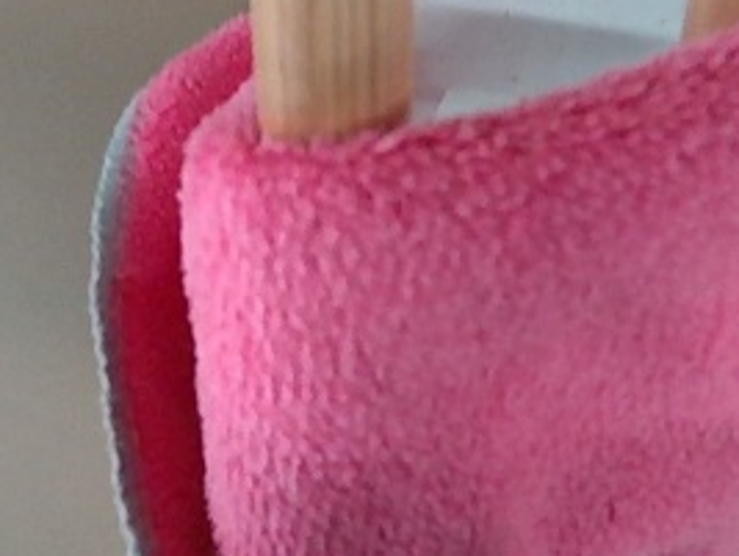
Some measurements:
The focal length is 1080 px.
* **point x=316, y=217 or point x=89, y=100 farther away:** point x=89, y=100
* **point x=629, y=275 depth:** 0.103 meters
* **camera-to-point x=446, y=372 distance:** 0.103 meters
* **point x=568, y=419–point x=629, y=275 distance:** 0.018 meters
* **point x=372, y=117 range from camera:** 0.098 meters
